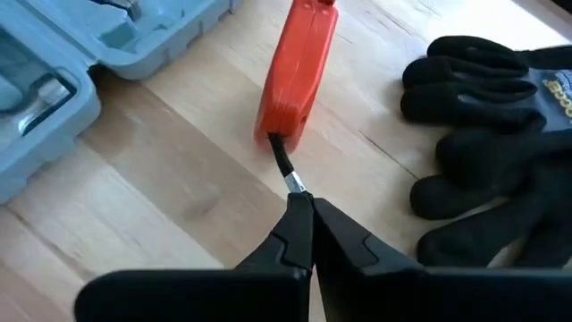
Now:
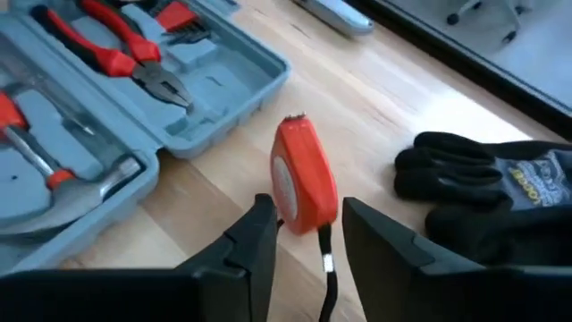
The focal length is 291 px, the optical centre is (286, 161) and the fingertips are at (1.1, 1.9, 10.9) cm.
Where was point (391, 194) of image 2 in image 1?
[396, 116]
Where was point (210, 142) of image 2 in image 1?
[165, 57]
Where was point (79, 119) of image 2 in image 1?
out of view
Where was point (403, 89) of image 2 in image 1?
out of view
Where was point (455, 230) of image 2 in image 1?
[472, 159]
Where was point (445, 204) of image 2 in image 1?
[463, 127]
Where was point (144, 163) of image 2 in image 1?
[73, 85]
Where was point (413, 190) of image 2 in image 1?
[424, 111]
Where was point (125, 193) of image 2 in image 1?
[51, 125]
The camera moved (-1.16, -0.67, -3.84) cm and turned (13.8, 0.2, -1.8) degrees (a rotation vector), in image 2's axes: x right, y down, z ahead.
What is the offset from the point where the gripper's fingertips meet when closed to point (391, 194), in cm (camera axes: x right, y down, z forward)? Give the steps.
Match in image 1: (396, 116)
Lens distortion: small
Without the rotation = (396, 116) rotated by (-13.8, -0.2, 1.8) degrees = (394, 190)
Shift in y = 190 - 194 = -4 px, too small to triangulate
Depth ≈ 22.2 cm
Right of the camera = (x - centre x) * depth / focal length = (391 - 286) * 22.2 / 291 = 8.0 cm
Down from the camera = (y - centre y) * depth / focal length = (194 - 161) * 22.2 / 291 = 2.5 cm
From the fingertips = (right, down, depth) - fingertips = (8.0, 2.5, 22.2) - (1.1, 1.9, 10.9) = (6.9, 0.6, 11.3) cm
Between the fingers? no
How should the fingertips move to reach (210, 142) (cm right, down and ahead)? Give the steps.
Match in image 1: (165, 57)
Lens distortion: small
Without the rotation = (165, 57) rotated by (-13.8, -0.2, 1.8) degrees = (173, 128)
Shift in x = 173 - 210 = -37 px
Pixels from centre = 173 - 286 = -113 px
Depth = (focal length * move right - pixels from centre * move ahead) / shift = (291 * (-1.16) - (-113) * (-3.84)) / (-37) = (-337.56 - 433.92) / (-37) = -771.48 / (-37) = 20.9 cm
Right of the camera = (x - centre x) * depth / focal length = (210 - 286) * 20.9 / 291 = -5.5 cm
Down from the camera = (y - centre y) * depth / focal length = (142 - 161) * 20.9 / 291 = -1.4 cm
From the fingertips = (right, down, depth) - fingertips = (-5.5, -1.4, 20.9) - (1.1, 1.9, 10.9) = (-6.6, -3.3, 10.0) cm
Between the fingers? no
